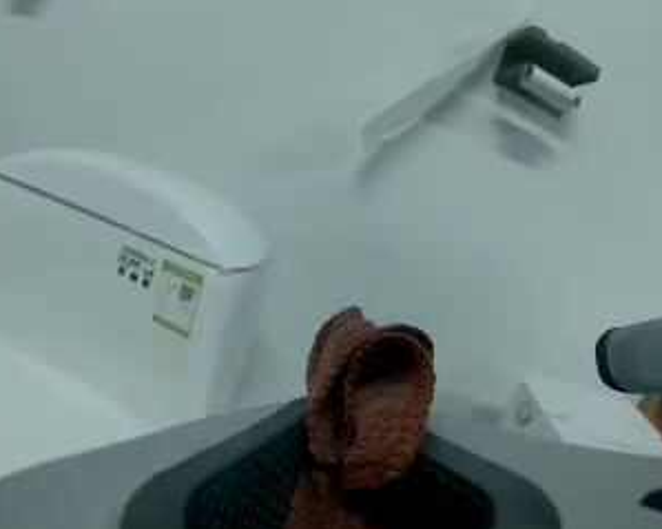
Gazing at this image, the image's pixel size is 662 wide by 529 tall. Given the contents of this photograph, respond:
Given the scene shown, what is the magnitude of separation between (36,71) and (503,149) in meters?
1.049

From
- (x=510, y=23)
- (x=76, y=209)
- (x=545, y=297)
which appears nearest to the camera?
(x=76, y=209)

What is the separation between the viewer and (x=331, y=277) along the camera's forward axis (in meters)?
0.678

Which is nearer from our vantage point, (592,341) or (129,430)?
(129,430)

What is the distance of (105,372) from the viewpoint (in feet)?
1.103

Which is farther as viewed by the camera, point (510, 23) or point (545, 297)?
point (545, 297)

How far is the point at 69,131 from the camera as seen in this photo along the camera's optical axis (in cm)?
58.7

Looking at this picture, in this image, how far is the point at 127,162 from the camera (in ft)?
1.175

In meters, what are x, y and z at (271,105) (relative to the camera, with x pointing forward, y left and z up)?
(0.579, 0.112, 0.299)

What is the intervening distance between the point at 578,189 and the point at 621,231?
171 mm

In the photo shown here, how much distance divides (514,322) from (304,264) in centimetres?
49.2

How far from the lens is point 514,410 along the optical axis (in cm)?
60.0

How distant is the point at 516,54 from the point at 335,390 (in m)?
0.698

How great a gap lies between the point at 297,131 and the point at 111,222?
1.257ft

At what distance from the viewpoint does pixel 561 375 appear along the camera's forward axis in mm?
754

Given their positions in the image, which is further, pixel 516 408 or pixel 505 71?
pixel 516 408

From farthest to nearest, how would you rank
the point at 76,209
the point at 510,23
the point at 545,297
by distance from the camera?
1. the point at 545,297
2. the point at 510,23
3. the point at 76,209

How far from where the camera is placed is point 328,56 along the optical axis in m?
0.551

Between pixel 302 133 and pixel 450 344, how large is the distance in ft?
1.798

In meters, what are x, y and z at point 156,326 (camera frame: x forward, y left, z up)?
(0.333, 0.186, -0.069)

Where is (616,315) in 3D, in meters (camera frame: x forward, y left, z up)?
(0.706, -0.729, -0.143)

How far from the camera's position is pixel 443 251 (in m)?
0.659

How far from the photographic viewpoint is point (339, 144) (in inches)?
23.64
